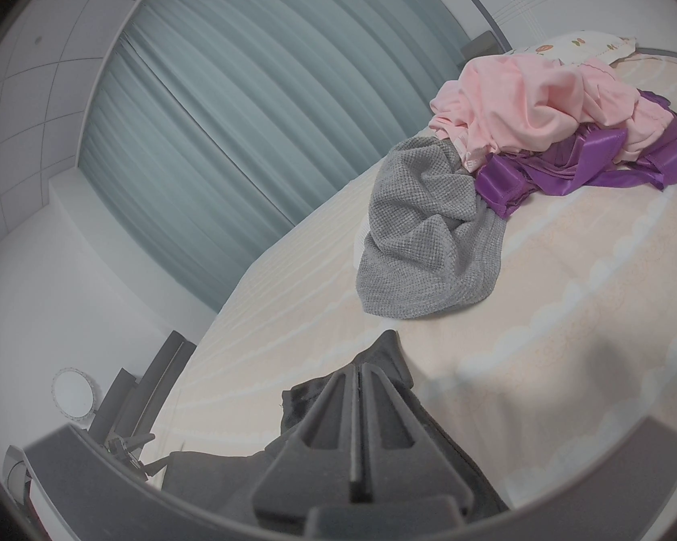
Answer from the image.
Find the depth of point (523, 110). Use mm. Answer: 106 millimeters
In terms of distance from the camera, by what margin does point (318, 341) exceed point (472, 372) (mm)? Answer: 140 millimeters
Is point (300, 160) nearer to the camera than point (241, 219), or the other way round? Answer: point (300, 160)
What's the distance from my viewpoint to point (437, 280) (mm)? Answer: 149 millimeters
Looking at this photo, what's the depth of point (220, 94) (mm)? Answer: 1017 millimeters
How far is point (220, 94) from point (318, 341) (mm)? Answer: 1666 millimeters
